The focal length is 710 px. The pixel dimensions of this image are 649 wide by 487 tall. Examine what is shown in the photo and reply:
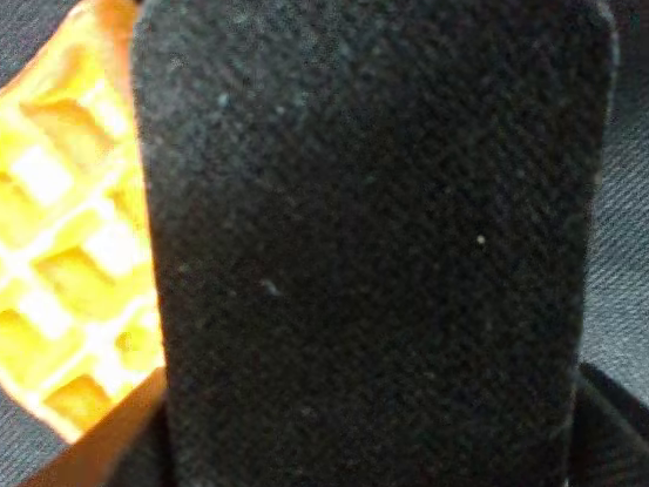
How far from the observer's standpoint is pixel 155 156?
0.079 metres

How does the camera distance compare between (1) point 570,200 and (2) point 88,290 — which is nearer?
(1) point 570,200

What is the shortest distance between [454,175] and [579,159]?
13 millimetres

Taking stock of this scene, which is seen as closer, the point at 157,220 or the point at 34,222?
the point at 157,220

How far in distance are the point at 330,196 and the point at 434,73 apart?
1.7 centimetres

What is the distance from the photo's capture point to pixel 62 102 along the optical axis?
0.152m

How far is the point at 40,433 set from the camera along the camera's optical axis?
0.686ft

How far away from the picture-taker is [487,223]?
0.080 metres

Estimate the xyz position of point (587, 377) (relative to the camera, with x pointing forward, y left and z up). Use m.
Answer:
(0.101, -0.037, -0.019)

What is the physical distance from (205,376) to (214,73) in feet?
0.120

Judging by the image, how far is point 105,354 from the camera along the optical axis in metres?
0.168

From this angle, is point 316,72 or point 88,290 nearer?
point 316,72

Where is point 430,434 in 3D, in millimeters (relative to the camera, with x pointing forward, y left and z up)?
(89, -13, -24)

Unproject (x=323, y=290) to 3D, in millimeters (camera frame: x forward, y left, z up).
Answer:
(83, 0, -5)

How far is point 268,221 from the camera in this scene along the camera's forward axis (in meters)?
0.081

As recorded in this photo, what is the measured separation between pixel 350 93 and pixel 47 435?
0.566 ft

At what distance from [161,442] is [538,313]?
0.051 m

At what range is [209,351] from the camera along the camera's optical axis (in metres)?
0.087

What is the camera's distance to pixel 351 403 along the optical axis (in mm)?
88

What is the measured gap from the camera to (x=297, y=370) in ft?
0.286
